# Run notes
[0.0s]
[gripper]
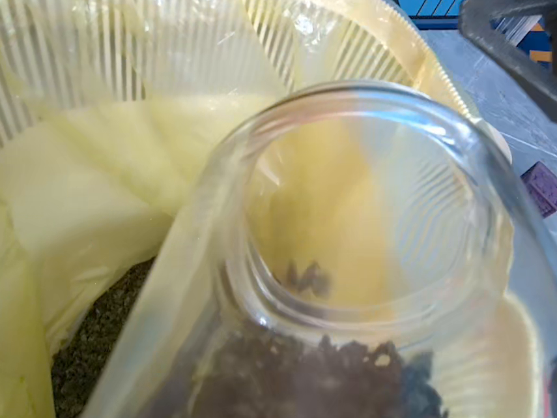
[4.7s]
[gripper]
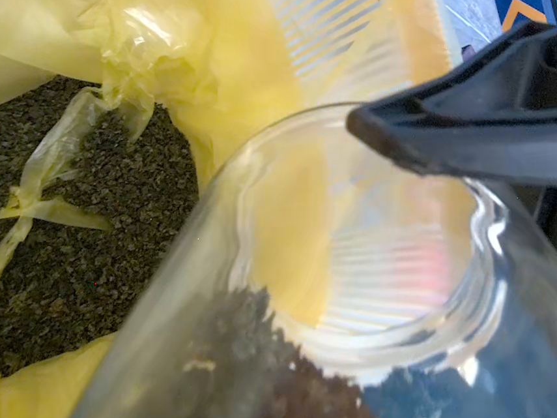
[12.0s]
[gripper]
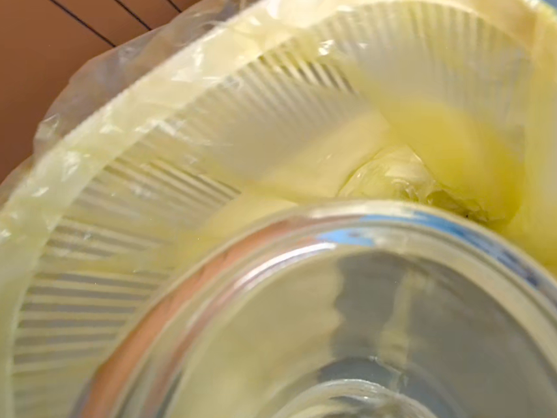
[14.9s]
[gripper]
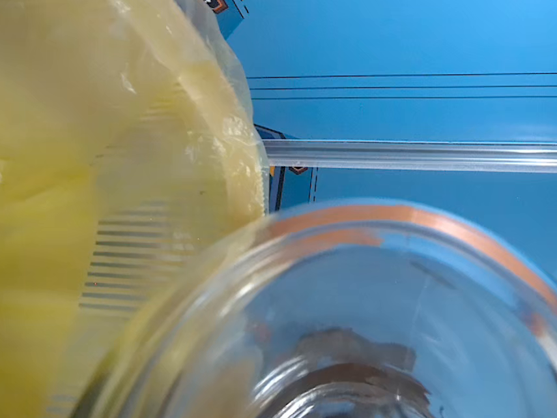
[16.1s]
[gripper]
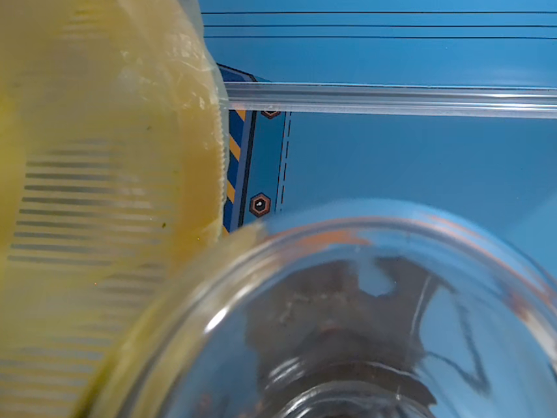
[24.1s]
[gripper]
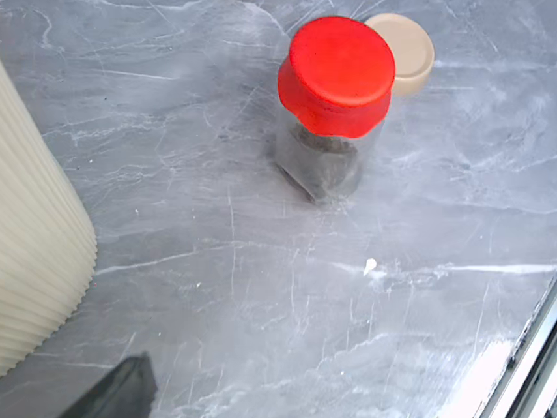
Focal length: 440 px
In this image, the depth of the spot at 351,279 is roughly 344 mm.
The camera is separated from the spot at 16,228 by 214 mm.
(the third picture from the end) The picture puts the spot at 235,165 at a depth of 247 mm.
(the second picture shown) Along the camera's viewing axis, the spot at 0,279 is 351 mm out.
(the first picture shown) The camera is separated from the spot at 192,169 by 333 mm.
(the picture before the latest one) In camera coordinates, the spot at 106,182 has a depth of 234 mm.
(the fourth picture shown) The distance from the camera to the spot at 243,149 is 239 mm.
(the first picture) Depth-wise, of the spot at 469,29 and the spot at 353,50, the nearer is the spot at 469,29.
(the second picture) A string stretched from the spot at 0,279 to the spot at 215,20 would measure 222 mm.
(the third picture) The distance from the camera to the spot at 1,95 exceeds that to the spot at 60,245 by 273 mm.
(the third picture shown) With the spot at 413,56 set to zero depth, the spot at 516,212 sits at 51 mm.
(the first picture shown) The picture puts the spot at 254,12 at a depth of 241 mm.
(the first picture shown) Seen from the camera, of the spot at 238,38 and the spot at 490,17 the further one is the spot at 238,38.
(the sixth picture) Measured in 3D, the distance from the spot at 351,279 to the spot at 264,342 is 74 mm.
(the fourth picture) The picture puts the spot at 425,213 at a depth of 71 mm.
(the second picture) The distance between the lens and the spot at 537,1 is 668 mm.
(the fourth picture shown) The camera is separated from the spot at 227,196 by 264 mm.
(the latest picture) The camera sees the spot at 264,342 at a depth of 329 mm.
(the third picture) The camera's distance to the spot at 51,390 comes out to 209 mm.
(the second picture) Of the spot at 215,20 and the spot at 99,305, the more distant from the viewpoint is the spot at 99,305.
